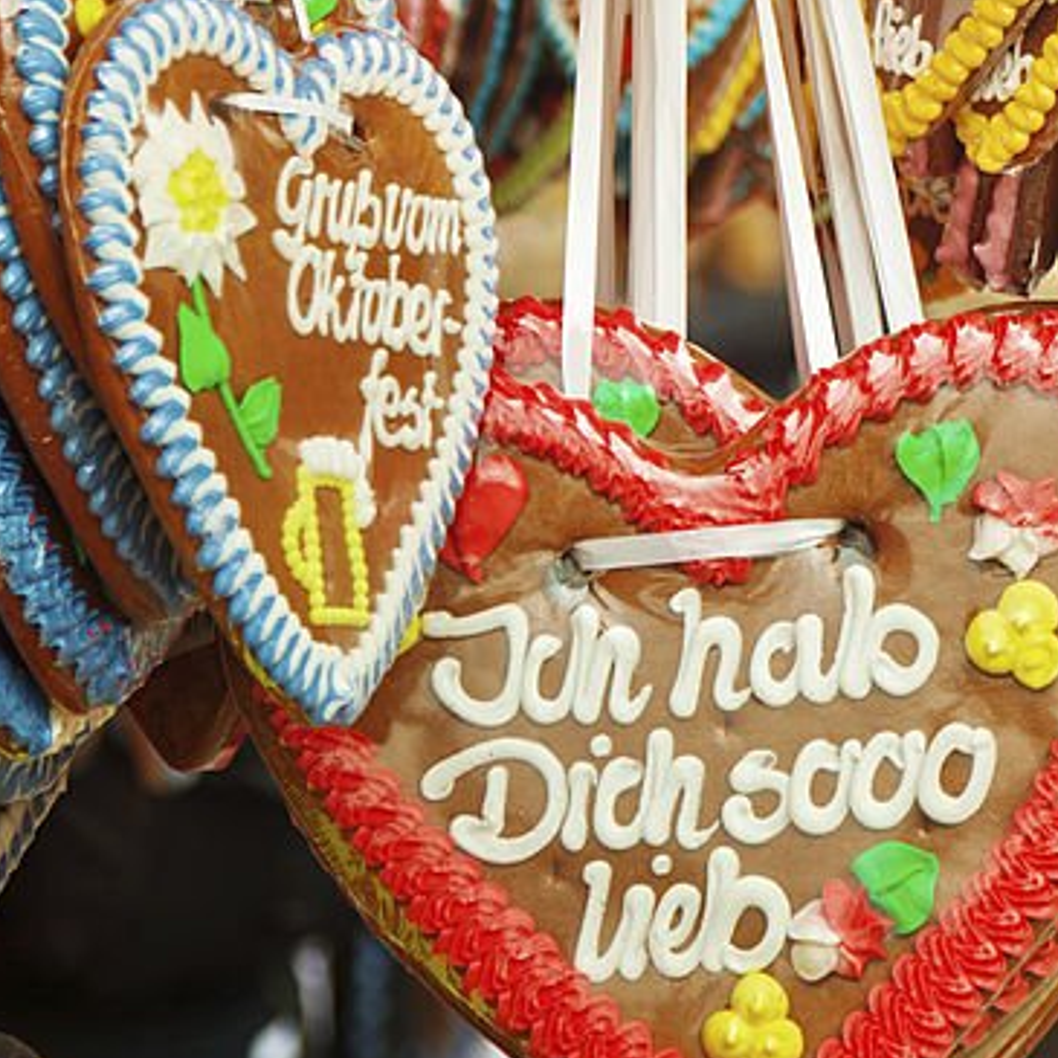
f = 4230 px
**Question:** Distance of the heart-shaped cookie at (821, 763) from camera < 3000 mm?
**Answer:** yep

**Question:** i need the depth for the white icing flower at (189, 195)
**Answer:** approx. 1007 mm

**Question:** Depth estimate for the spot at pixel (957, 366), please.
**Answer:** approx. 1079 mm

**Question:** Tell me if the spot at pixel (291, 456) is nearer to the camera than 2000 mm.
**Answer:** yep

